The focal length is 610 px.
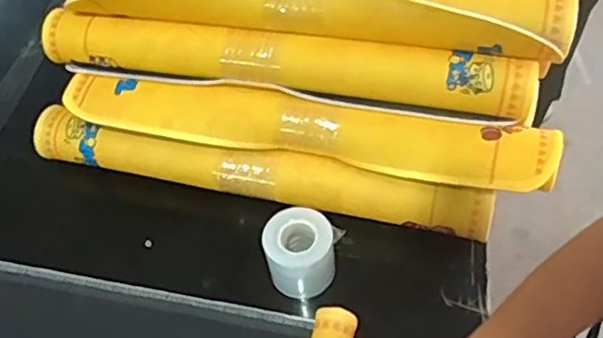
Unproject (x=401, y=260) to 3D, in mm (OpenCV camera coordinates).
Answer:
(102, 93, 622)

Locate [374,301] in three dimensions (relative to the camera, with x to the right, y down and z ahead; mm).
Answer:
(71, 130, 597)

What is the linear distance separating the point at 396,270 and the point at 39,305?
1.186 ft

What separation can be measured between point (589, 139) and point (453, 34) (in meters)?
1.570

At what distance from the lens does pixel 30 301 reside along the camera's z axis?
62.1 centimetres

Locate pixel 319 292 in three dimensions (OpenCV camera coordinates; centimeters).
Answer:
(1.8, 12.4, 60.9)

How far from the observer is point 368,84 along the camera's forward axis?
597mm

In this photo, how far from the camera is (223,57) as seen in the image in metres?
0.622

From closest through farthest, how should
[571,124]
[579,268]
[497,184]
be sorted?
[579,268], [497,184], [571,124]

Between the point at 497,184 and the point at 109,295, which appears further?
the point at 109,295

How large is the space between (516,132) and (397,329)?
0.710 feet

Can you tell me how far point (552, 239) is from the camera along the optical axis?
1648 millimetres

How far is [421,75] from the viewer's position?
0.577 metres

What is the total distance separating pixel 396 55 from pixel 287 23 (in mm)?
110

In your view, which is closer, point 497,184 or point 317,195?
point 497,184

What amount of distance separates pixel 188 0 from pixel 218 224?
250mm

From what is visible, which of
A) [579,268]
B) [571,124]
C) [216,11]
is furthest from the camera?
[571,124]

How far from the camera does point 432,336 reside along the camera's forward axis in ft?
1.868

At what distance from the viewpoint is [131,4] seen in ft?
2.059

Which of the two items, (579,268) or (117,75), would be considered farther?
(117,75)

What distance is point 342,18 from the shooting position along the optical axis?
0.574 m

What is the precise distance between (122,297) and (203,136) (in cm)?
18.2

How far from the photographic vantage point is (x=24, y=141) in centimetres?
75.5
